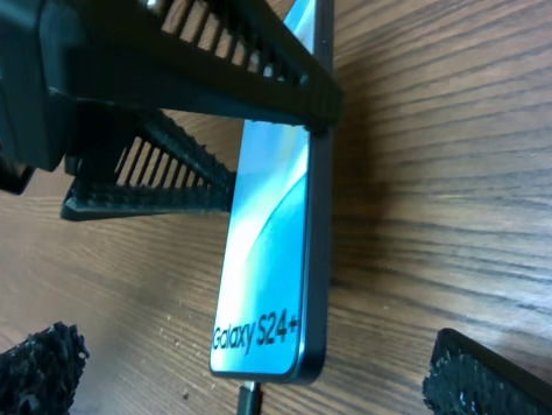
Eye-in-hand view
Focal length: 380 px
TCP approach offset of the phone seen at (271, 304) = 0.015 metres
